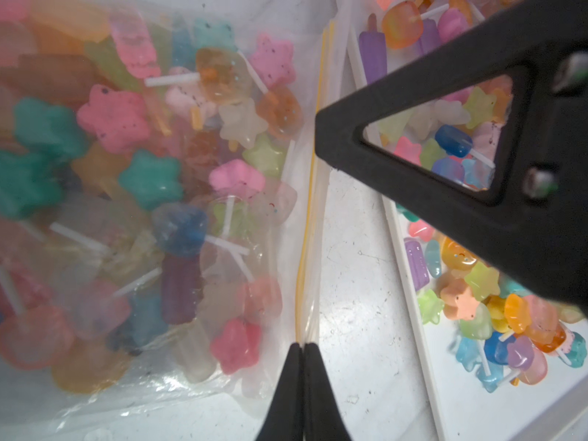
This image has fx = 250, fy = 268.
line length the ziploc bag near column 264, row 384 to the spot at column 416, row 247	11.2 cm.
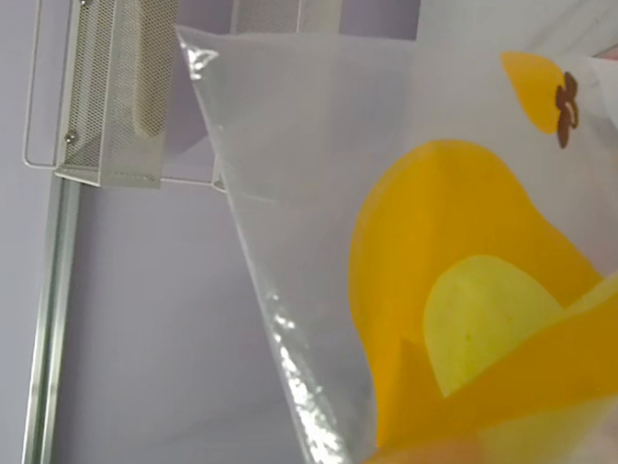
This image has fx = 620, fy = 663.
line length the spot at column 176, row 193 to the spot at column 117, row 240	8.4 cm.
